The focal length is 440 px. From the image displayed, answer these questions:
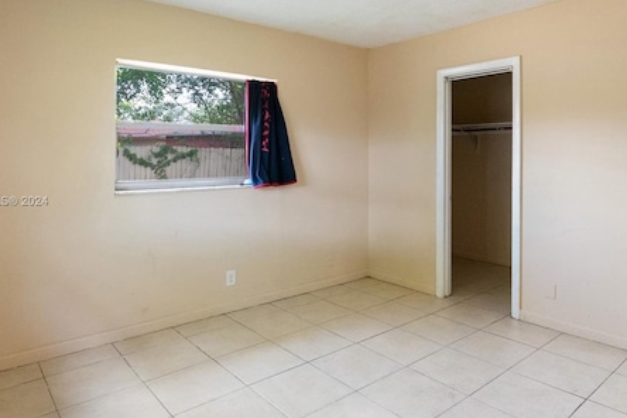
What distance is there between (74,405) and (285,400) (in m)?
1.10

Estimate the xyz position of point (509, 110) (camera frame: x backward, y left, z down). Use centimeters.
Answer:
(-513, -232, -116)

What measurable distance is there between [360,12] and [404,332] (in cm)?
246

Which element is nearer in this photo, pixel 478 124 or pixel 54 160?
pixel 54 160

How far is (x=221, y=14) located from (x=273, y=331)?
2481 mm

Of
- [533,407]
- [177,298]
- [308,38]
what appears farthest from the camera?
[308,38]

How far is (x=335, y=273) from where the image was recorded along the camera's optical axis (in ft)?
14.6

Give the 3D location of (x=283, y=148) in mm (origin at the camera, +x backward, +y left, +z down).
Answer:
(-3855, 266, -530)

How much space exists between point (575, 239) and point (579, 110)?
92cm

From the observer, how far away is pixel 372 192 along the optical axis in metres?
4.65

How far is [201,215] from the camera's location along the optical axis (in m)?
3.49

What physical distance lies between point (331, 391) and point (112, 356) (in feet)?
4.87

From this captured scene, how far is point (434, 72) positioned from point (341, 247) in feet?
6.25

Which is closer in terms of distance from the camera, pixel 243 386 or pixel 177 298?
pixel 243 386

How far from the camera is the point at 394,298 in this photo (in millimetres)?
4032

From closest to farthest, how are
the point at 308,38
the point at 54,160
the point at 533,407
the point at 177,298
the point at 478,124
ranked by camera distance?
the point at 533,407 < the point at 54,160 < the point at 177,298 < the point at 308,38 < the point at 478,124

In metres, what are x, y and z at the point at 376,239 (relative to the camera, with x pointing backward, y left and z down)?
(-4.67, -0.67, 0.32)

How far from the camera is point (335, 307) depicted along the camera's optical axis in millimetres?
3817

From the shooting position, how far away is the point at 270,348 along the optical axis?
9.84 feet

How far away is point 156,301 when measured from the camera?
3303 mm

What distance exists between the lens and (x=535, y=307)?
339 centimetres

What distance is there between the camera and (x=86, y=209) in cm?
296

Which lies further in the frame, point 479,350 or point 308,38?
point 308,38
